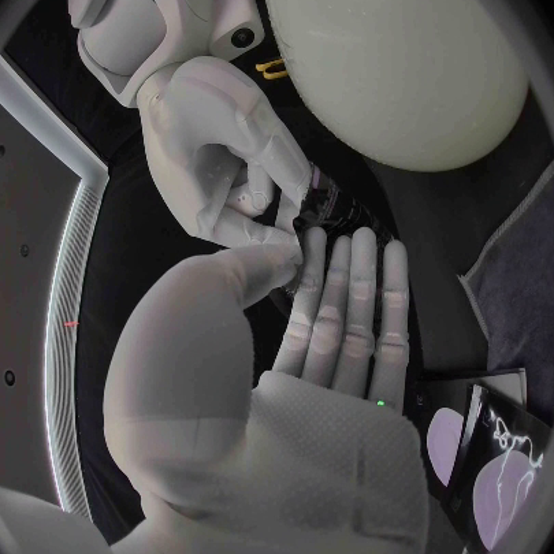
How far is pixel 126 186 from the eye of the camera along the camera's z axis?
2.846 ft

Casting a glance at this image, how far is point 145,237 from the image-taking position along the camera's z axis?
736 mm

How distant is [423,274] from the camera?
21.5 centimetres

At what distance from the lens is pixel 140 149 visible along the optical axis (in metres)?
0.912

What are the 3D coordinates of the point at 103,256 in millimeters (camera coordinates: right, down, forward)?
(-999, -109, 780)

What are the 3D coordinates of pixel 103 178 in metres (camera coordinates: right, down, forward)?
(-1.249, -0.604, 0.916)

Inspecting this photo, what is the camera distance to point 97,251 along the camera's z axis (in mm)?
804

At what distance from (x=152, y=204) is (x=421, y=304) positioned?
104.4cm

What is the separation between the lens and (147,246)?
721mm

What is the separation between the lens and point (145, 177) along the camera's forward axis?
839mm

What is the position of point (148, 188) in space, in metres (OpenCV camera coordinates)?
(-0.681, -0.395, 0.810)

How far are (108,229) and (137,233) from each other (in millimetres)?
330

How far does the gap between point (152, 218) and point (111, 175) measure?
75.2 centimetres

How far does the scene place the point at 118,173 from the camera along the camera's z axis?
93.8 centimetres

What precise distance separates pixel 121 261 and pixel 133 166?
22.23 inches

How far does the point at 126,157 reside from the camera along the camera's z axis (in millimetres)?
942
